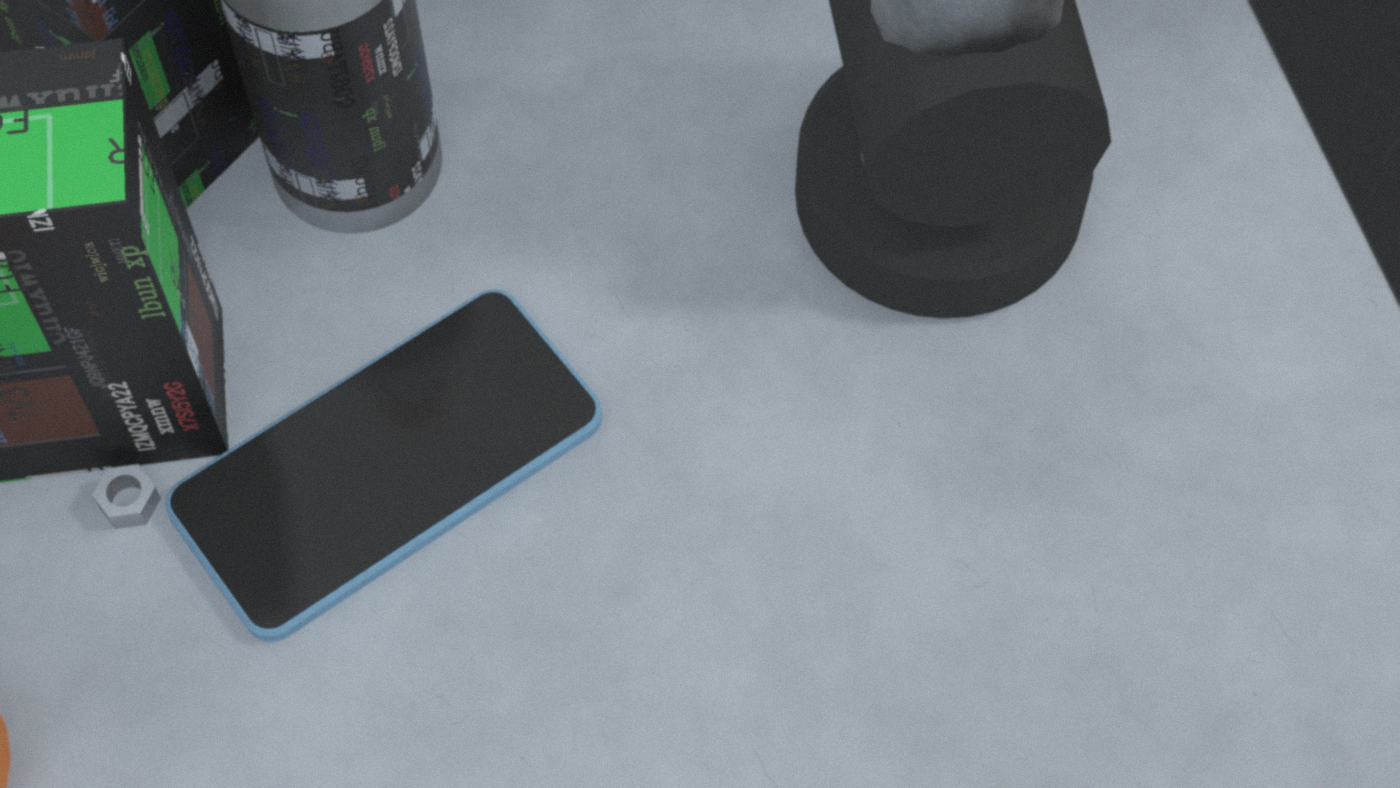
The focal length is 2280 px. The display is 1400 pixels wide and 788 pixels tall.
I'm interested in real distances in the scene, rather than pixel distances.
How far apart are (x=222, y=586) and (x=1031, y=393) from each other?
11.74 inches

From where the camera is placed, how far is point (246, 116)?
0.874 m

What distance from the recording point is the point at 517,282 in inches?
33.85

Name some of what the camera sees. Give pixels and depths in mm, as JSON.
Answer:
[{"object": "nut", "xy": [121, 482], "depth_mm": 814}]

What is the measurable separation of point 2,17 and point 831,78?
0.994ft

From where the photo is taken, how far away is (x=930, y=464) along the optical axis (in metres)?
0.823

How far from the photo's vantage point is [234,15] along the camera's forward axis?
76.8cm

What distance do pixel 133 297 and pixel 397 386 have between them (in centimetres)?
12.9

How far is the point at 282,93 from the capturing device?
0.795 meters

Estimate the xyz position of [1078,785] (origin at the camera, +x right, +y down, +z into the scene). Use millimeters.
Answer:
(127, 131, 766)

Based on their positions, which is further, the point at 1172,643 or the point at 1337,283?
the point at 1337,283

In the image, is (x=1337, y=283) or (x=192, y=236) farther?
(x=1337, y=283)

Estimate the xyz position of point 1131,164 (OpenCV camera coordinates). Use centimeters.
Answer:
(16.7, -8.9, 88.5)

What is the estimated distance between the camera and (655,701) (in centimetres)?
78.0

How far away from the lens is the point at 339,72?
78.3 centimetres

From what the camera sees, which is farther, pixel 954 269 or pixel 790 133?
pixel 790 133

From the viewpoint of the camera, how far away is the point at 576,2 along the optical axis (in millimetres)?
923

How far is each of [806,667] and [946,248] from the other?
16.1 centimetres
